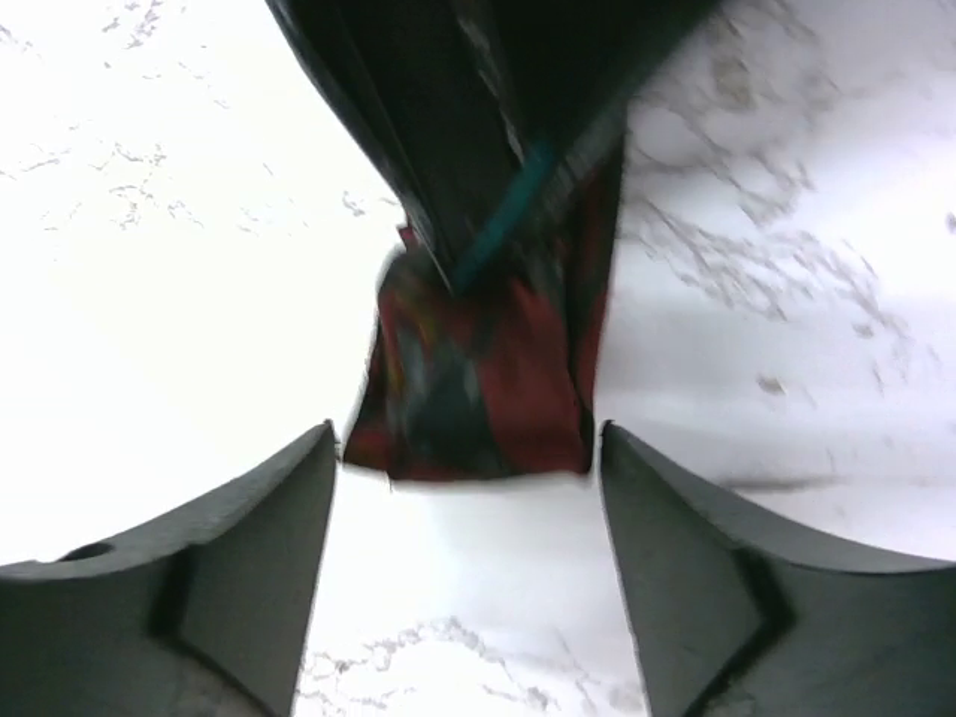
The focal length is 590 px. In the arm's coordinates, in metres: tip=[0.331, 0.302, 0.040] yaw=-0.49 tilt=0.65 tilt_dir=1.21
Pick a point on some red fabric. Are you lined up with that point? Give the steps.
Red fabric: at (480, 395)
Where the gripper would land if lowered vertically: (467, 441)
Offset right in the picture ≈ 0.004 m
Offset up in the picture ≈ 0.016 m
Picture right, in the arm's axes = (cos(yaw), sin(yaw)) = (cos(-0.49), sin(-0.49)) = (0.882, -0.471)
Picture up, in the arm's axes = (-sin(yaw), cos(yaw)) = (0.471, 0.882)
Move = offset right * picture right + offset up * picture up = 0.004 * (0.882, -0.471) + 0.016 * (0.471, 0.882) = (0.011, 0.012) m
Goal = tip + move = (0.331, 0.302) + (0.011, 0.012) = (0.342, 0.314) m
Distance to move = sqrt(0.011^2 + 0.012^2) = 0.016 m
Lined up (within 0.02 m)? 0.016 < 0.02, so yes
